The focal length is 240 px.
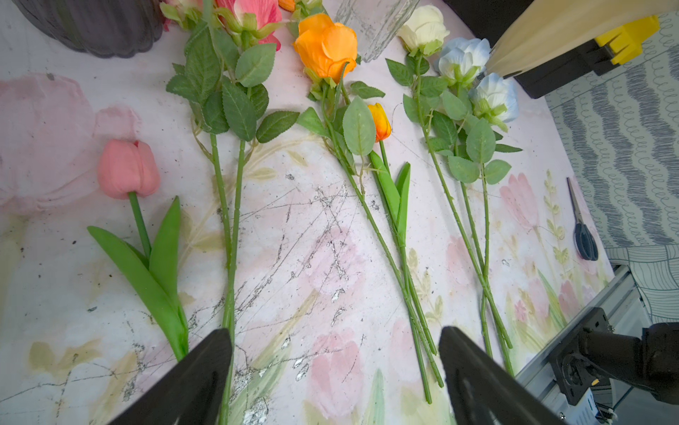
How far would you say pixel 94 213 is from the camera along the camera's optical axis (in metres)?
0.188

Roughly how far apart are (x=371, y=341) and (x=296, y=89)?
0.286 m

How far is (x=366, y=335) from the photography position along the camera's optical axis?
25.9 centimetres

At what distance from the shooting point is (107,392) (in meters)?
0.170

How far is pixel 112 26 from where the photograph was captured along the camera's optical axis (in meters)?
0.189

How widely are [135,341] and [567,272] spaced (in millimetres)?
655

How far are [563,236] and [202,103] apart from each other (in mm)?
650

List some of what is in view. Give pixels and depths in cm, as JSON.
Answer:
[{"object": "pink tulip", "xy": [126, 169], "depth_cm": 17.5}, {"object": "tablecloth", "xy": [312, 239], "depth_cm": 25.7}, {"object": "orange tulip", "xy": [380, 121], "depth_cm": 29.2}]

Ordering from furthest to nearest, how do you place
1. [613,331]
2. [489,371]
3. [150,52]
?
[613,331], [150,52], [489,371]

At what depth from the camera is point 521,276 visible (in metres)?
0.392

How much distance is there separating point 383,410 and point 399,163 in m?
0.273

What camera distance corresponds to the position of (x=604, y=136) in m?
0.556

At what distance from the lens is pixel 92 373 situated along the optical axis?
168 mm

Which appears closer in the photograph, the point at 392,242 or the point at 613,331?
the point at 392,242

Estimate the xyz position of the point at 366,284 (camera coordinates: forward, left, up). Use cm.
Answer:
(27.2, -3.7, -8.3)

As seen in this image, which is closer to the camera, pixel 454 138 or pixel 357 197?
pixel 357 197

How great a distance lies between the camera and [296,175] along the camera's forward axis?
0.266m

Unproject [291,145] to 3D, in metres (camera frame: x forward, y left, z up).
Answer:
(0.271, 0.050, 0.065)
